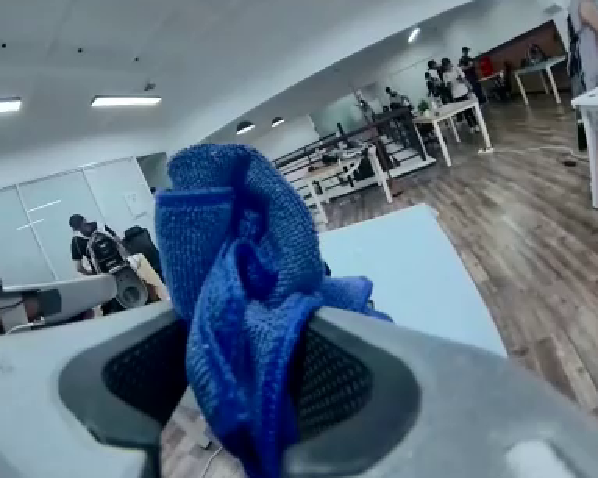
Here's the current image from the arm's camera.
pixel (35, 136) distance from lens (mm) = 1851
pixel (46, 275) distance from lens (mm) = 2023
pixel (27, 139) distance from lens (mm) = 1744
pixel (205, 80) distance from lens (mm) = 3667
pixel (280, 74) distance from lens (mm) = 3454
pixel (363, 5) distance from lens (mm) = 2686
